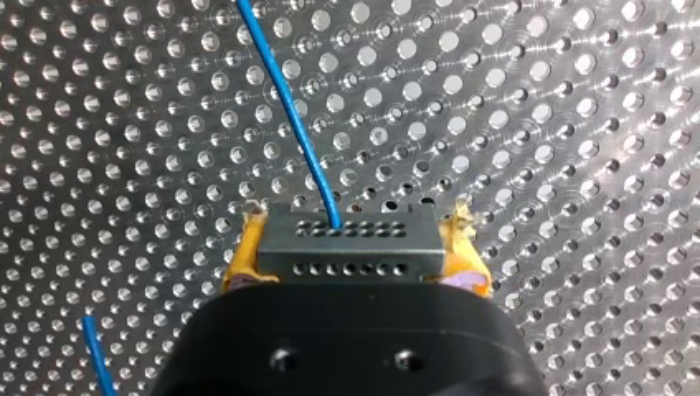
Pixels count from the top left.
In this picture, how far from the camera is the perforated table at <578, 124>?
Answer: 0.239 m.
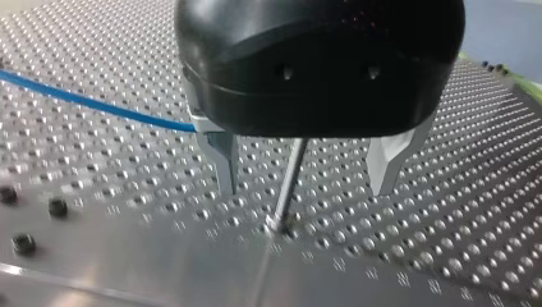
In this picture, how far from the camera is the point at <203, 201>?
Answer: 0.259 m.
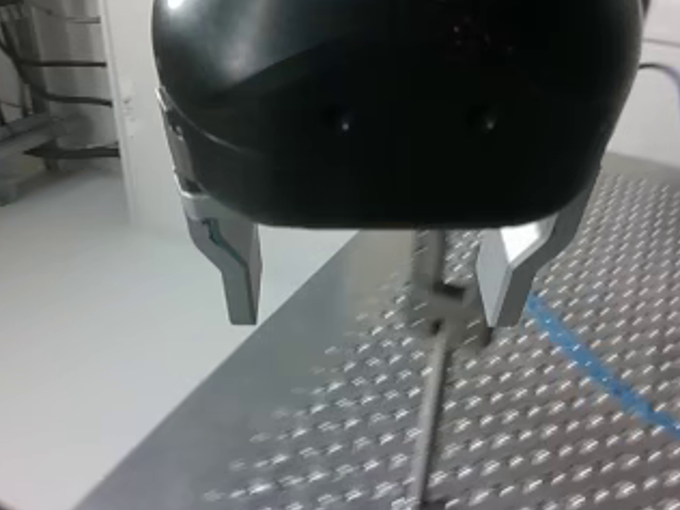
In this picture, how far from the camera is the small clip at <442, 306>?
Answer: 0.226 m.
